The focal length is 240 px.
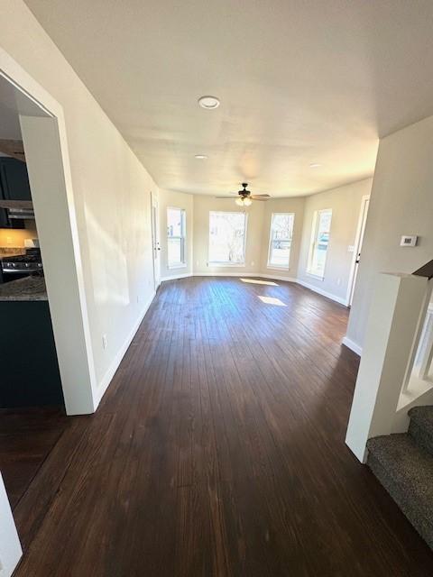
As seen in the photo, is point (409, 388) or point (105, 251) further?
point (105, 251)

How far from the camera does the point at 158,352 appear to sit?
9.27 ft

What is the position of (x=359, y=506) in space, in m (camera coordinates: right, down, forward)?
(0.79, 1.20, 1.30)

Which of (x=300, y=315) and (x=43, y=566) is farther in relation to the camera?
(x=300, y=315)

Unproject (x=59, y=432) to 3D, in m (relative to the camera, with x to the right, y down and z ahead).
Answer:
(-1.12, 1.03, 1.70)

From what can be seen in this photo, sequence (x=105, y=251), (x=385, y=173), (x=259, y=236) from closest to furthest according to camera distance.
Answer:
(x=105, y=251) < (x=385, y=173) < (x=259, y=236)

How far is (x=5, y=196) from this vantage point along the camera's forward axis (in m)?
3.40

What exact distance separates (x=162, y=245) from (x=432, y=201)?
17.6 ft

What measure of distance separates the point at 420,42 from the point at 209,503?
8.94ft

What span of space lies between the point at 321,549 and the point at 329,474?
42 centimetres

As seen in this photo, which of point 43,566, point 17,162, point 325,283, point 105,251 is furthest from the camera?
point 325,283

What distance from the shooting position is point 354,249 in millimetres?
4746

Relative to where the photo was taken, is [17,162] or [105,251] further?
[17,162]

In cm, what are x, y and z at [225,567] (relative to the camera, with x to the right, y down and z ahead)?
(4, 122, 104)

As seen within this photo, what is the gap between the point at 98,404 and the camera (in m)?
1.97

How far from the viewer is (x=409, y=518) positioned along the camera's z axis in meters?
1.23

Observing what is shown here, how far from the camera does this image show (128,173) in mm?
2998

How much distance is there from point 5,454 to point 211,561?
4.60 feet

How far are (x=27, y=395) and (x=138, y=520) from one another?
4.41 ft

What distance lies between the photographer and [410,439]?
1.51 metres

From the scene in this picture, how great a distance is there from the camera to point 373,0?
3.45 ft

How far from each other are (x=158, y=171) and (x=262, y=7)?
348 cm

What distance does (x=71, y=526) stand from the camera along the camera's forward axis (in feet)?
3.81
